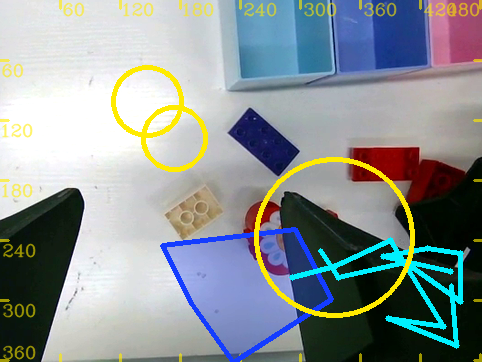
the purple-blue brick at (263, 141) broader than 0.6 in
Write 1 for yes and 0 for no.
1
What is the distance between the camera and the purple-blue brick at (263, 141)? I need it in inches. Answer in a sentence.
The purple-blue brick at (263, 141) sits about 13.1 in away.
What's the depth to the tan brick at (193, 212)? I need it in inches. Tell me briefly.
Looks like 12.7 in.
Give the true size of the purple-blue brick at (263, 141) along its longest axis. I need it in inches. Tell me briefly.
Maybe 2.5 in.
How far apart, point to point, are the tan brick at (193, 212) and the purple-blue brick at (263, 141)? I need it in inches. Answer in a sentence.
They're about 3.6 in apart.
